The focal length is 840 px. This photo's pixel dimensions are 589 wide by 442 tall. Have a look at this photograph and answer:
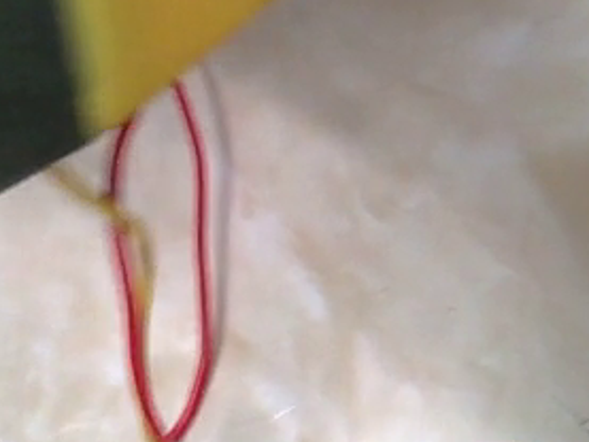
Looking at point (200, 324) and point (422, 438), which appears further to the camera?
point (200, 324)

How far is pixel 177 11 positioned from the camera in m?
0.11

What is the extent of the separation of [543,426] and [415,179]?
0.189ft

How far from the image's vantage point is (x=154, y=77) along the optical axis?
0.10m

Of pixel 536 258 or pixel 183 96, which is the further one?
pixel 183 96

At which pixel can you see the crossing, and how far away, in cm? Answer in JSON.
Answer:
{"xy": [118, 205], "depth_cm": 24.0}

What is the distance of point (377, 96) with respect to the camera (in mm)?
197

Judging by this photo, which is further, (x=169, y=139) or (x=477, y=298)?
(x=169, y=139)

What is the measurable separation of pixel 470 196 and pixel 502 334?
29 millimetres

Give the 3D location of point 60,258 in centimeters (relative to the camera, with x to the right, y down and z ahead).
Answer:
(-7.1, 1.1, 25.0)

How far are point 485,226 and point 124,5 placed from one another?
3.97 inches

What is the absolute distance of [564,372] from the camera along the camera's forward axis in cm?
16.0

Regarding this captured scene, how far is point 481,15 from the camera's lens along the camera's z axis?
7.32 inches

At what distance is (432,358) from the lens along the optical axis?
0.17 meters

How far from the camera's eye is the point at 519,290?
16.8 cm

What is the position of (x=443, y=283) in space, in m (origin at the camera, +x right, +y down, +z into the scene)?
(0.031, 0.013, 0.178)

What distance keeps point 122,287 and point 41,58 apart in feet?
0.47

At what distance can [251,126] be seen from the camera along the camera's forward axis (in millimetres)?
218
